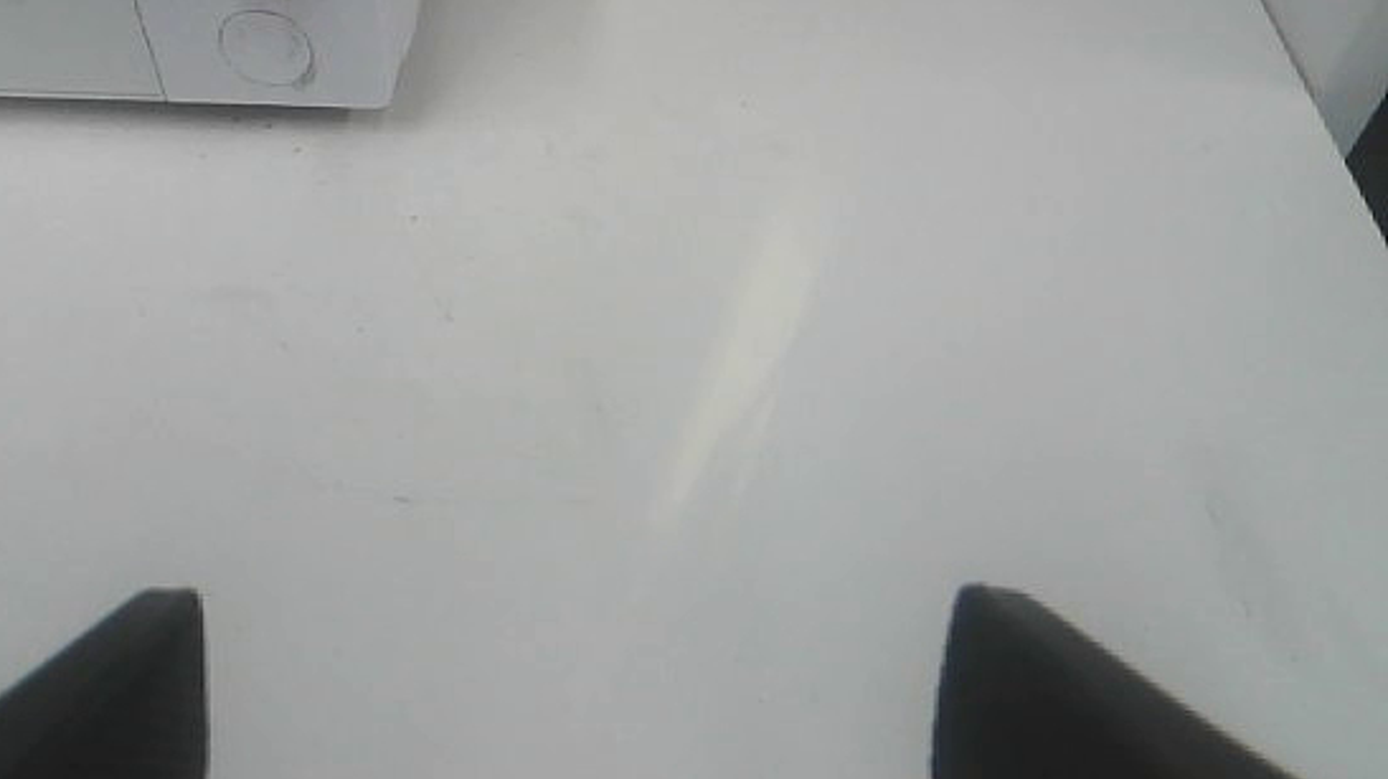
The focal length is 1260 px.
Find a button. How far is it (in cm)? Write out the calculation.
Position in the image: (262, 44)
Endpoints: (222, 48), (310, 48)
Apparent span = 310 - 222 = 88 px
Physical span ≈ 3.5 cm
Distance = focal length * physical span / apparent span = 1260 * 3.5 / 88 = 50.1 cm
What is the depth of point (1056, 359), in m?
0.454
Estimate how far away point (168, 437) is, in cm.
42.9
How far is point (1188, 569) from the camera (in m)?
0.399
